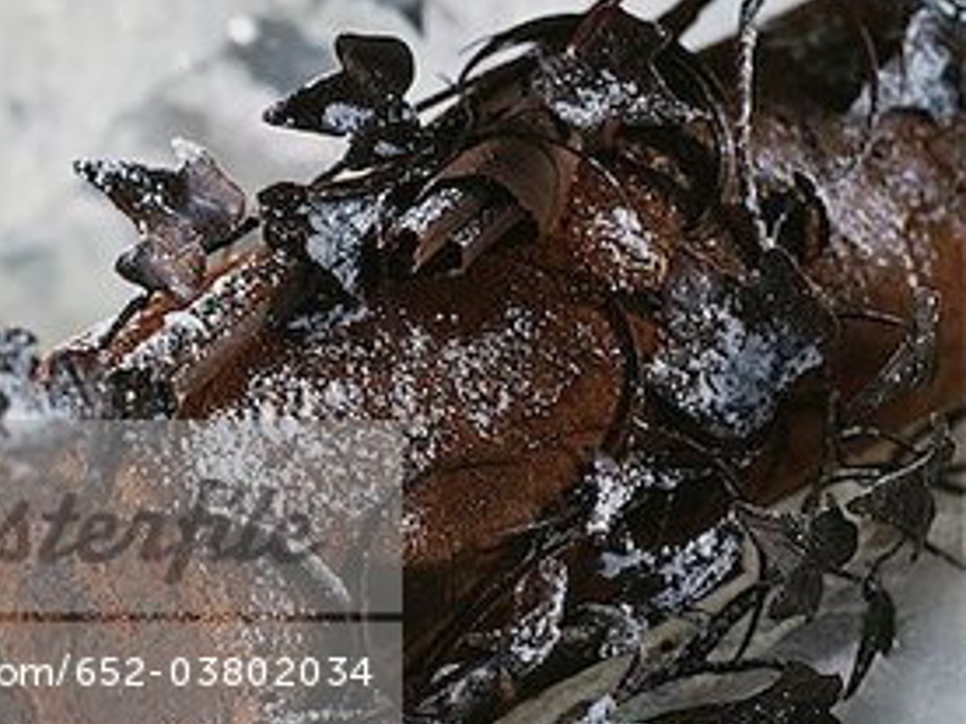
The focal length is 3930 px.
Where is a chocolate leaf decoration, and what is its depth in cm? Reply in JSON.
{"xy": [736, 344], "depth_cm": 67.1}
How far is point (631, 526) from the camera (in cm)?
67.7
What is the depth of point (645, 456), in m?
0.672
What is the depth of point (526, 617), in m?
0.654
